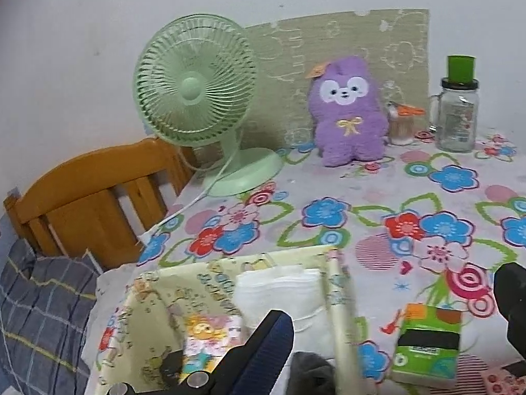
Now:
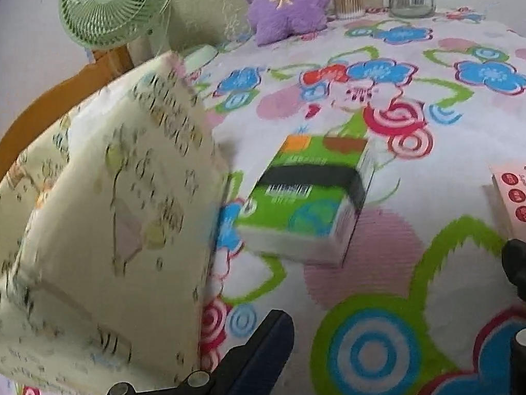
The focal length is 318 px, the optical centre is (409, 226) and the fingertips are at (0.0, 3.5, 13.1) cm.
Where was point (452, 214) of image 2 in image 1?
[513, 358]
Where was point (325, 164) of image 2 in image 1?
[441, 332]
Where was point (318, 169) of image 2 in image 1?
[438, 335]
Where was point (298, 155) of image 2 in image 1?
[422, 324]
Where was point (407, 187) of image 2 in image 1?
[483, 339]
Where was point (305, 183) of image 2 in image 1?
[434, 346]
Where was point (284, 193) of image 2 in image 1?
[423, 352]
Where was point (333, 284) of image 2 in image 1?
out of view
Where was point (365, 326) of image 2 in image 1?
out of view
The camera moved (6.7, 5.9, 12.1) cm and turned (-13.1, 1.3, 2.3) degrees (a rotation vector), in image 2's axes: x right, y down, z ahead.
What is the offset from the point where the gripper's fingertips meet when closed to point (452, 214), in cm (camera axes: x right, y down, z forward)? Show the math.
Match in image 1: (513, 358)
Lens distortion: too large to triangulate
Depth by eye ≈ 16.6 cm
Right of the camera = (x - centre x) * depth / focal length = (452 - 409) * 16.6 / 318 = 2.2 cm
Down from the camera = (y - centre y) * depth / focal length = (214 - 226) * 16.6 / 318 = -0.6 cm
Offset = (right, down, depth) - fingertips = (2.2, -0.6, 16.6) - (0.0, 3.5, 13.1) = (2.2, -4.1, 3.5) cm
Between the fingers? no
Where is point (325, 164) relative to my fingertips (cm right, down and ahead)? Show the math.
Match in image 1: (441, 332)
Lens distortion: small
With the camera's turn undone = (441, 332) rotated by (13.1, -1.3, -2.3) degrees = (435, 254)
Shift in x = 435 - 325 = 110 px
Pixels from centre = 435 - 409 = 26 px
Depth = (focal length * move right - pixels from centre * move ahead) / shift = (318 * 6.7 - 26 * 12.1) / 110 = (2130.6 - 314.6) / 110 = 1816 / 110 = 16.5 cm
Right of the camera ≈ -4.5 cm
Down from the camera ≈ -3.3 cm
Offset = (right, down, depth) - fingertips = (-4.5, -3.3, 16.5) - (0.0, 3.5, 13.1) = (-4.5, -6.8, 3.4) cm
Between the fingers? no
